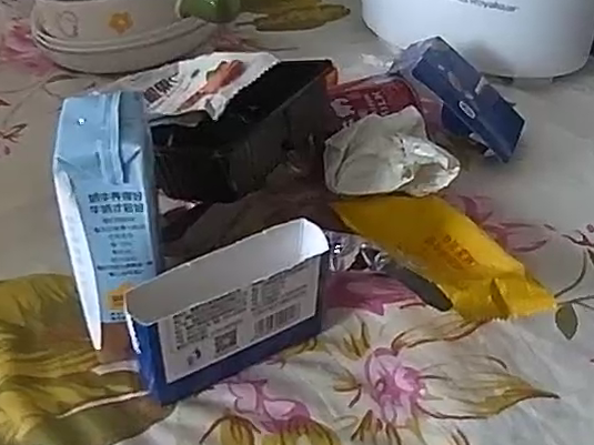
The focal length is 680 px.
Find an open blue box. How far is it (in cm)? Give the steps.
Position in the image: (230, 306)
Endpoints: (137, 352), (328, 261)
Size in the image = sqrt((328 - 137)**2 + (352 - 261)**2) = 212 px
Real size ~ 9.3 cm
Depth = focal length * real size / size in the image = 680 * 9.3 / 212 = 29.8 cm
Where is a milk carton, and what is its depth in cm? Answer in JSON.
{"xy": [108, 206], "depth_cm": 26.1}
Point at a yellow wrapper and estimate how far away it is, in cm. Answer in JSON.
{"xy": [446, 256], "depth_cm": 35.2}
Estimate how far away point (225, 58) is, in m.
0.350
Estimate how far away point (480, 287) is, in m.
0.309
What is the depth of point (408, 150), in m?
0.347
